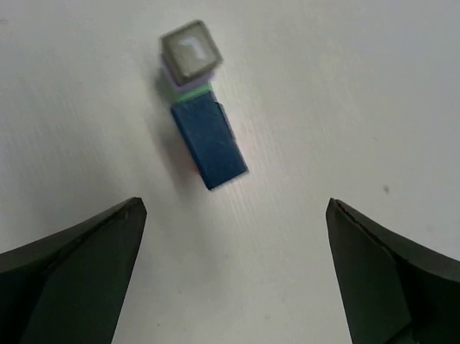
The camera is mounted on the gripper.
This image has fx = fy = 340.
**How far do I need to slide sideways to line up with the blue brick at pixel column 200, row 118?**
3 centimeters to the left or so.

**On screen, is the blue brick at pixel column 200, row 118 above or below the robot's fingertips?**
In the image, the blue brick at pixel column 200, row 118 is above the robot's fingertips.

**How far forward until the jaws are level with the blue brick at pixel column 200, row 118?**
The blue brick at pixel column 200, row 118 is 9 centimeters ahead.

